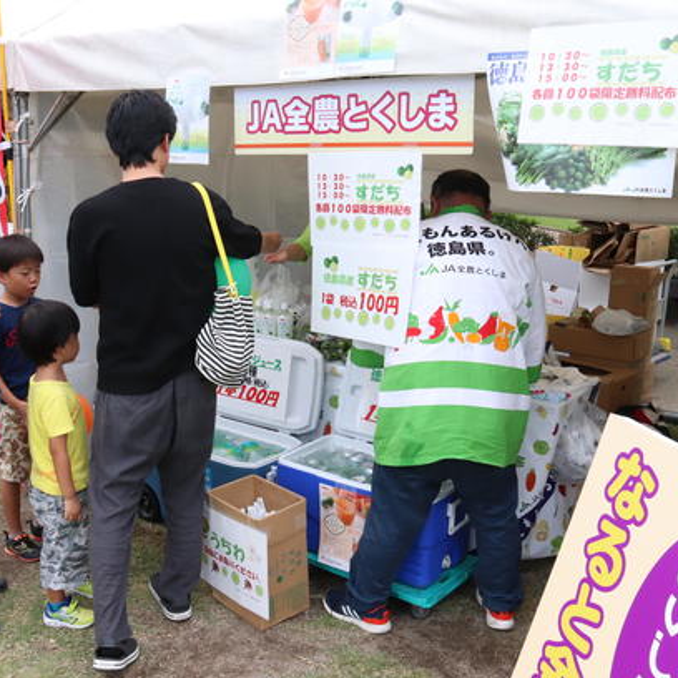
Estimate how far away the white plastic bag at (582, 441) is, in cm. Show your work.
Opposite edges: (590, 400), (562, 483)
Actual size ~ 35.7 cm
Size in pixels = sqrt((590 - 562)**2 + (483 - 400)**2) = 88 px
Focal length ~ 830 px
Depth = focal length * actual size / size in pixels = 830 * 35.7 / 88 = 336.7 cm
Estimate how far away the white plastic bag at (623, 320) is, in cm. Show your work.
Opposite edges: (591, 318), (649, 328)
Actual size ~ 35.3 cm
Size in pixels = sqrt((649 - 591)**2 + (328 - 318)**2) = 59 px
Depth = focal length * actual size / size in pixels = 830 * 35.3 / 59 = 496.6 cm
